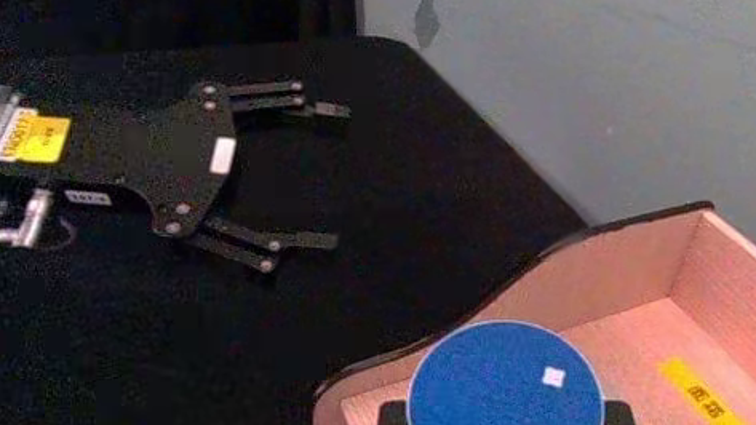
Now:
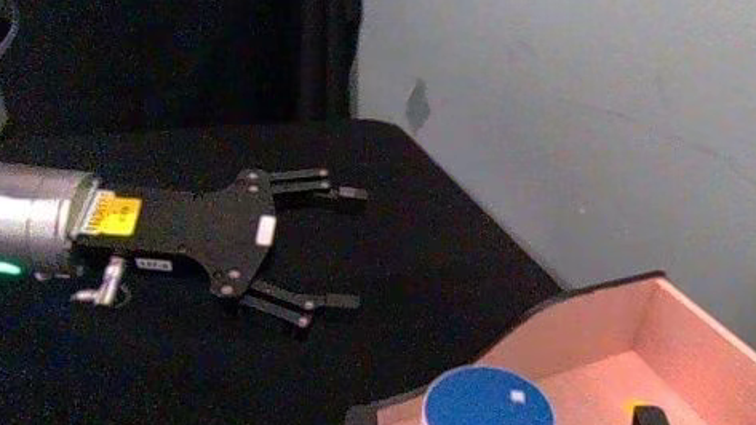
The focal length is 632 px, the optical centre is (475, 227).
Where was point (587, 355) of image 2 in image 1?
[614, 304]
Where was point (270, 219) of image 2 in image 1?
[229, 142]
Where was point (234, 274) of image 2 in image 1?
[182, 208]
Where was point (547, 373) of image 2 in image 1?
[564, 325]
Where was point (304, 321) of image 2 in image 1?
[268, 265]
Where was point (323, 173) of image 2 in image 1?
[297, 86]
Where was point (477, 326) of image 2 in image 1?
[486, 265]
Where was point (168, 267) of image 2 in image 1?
[106, 201]
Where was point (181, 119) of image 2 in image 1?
[170, 37]
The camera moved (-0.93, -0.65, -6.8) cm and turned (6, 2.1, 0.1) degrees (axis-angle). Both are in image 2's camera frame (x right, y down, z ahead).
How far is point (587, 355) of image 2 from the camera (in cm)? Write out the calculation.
Match in image 1: (614, 304)
Lens distortion: small
Without the rotation = (614, 304) rotated by (-6, -2.1, -0.1) degrees = (592, 371)
Disparity in y = 371 − 355 = 16 px
Pixels from centre = 371 − 227 = 144 px
Depth = (focal length × move down − pixels from centre × move ahead) ÷ disparity = (632 × (-0.65) − 144 × (-6.8)) ÷ 16 = (-410.8 − (-979.2)) ÷ 16 = 568.4 ÷ 16 = 35.5 cm
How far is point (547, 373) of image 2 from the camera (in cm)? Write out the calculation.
Match in image 1: (564, 325)
Lens distortion: small
Without the rotation = (564, 325) rotated by (-6, -2.1, -0.1) degrees = (542, 393)
Disparity in y = 393 − 373 = 20 px
Pixels from centre = 393 − 227 = 166 px
Depth = (focal length × move down − pixels from centre × move ahead) ÷ disparity = (632 × (-0.65) − 166 × (-6.8)) ÷ 20 = (-410.8 − (-1128.8)) ÷ 20 = 718 ÷ 20 = 35.9 cm
